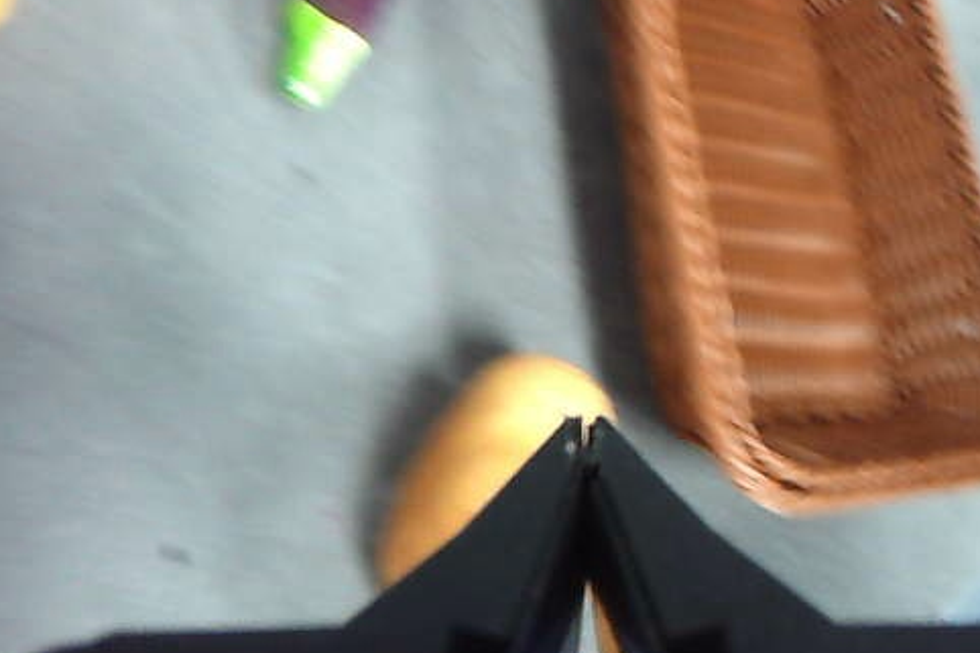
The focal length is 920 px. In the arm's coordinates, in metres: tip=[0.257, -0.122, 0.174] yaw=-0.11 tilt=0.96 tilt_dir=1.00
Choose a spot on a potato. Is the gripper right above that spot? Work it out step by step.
Potato: pixel (478, 454)
Going straight down, the gripper lands at: (263, 586)
Error right in the image ≈ 0.042 m
Error up in the image ≈ 0.032 m
Image right, in the arm's axes = (cos(yaw), sin(yaw)) = (cos(-0.11), sin(-0.11)) = (0.994, -0.110)
Image up, in the arm's axes = (-sin(yaw), cos(yaw)) = (0.110, 0.994)
Move = error right × image right + error up × image up = 0.042 × (0.994, -0.110) + 0.032 × (0.110, 0.994) = (0.045, 0.027) m
New position = tip + move = (0.257, -0.122) + (0.045, 0.027) = (0.302, -0.095) m
Length of the move = √(0.045² + 0.027²) = 0.052 m
Lined up (within 0.02 m)? 0.052 ≥ 0.02, so no
